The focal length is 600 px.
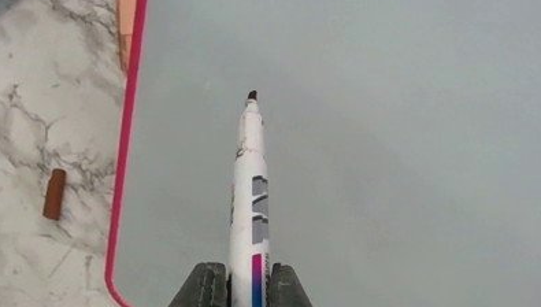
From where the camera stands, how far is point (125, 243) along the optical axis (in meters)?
0.371

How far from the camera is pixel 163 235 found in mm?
357

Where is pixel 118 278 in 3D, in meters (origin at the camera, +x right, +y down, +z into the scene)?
(-0.100, 0.083, 0.388)

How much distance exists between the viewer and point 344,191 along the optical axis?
30.1 cm

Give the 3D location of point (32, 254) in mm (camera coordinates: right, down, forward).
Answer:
(-184, 78, 454)

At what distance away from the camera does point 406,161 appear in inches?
11.03

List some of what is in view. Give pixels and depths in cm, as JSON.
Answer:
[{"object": "white marker", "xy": [251, 184], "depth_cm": 16.2}, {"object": "board", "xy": [537, 143], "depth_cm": 25.4}]

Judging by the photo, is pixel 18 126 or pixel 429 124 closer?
pixel 429 124

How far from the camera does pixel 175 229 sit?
0.352 m

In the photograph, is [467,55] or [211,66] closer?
[467,55]

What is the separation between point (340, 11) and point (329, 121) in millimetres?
52

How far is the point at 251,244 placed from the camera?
14.6 cm

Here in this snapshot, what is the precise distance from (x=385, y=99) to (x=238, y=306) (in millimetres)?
179

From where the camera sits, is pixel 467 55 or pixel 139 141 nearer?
pixel 467 55

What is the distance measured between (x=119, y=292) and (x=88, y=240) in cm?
7.9

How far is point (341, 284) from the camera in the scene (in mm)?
327

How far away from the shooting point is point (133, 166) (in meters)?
0.343

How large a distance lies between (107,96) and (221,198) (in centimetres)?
22.1
